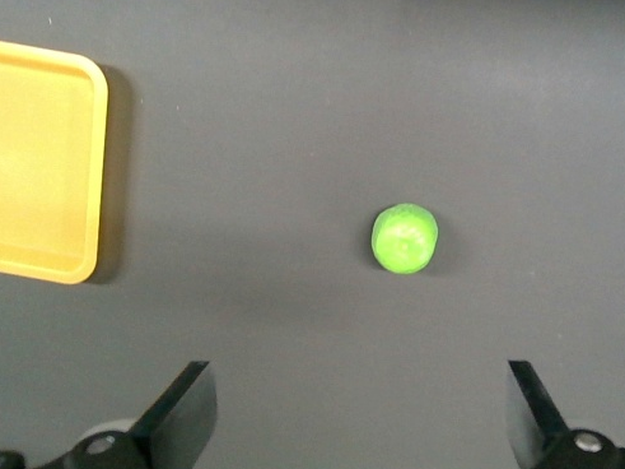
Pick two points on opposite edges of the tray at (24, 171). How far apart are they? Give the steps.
Real span ≈ 26.8 cm
Edge pixels: (40, 49), (40, 279)
Span in the image = 279 − 49 = 230 px
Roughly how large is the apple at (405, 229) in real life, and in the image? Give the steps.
Real span ≈ 7.6 cm
Edge pixels: (396, 273), (411, 204)
Span in the image = √((411 − 396)² + (273 − 204)²) = 71 px
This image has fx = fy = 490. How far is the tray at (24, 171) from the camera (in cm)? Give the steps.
Depth = focal length × real span / span in the image = 490 × 26.8 / 230 = 57.1 cm
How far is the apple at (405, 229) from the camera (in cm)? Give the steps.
Depth = focal length × real span / span in the image = 490 × 7.6 / 71 = 52.5 cm
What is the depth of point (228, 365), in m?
0.619
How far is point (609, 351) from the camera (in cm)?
59.5
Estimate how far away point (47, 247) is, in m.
0.600
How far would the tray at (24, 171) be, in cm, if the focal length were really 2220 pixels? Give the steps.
Depth = focal length × real span / span in the image = 2220 × 26.8 / 230 = 258.7 cm
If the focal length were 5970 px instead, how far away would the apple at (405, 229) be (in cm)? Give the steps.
Depth = focal length × real span / span in the image = 5970 × 7.6 / 71 = 639.0 cm
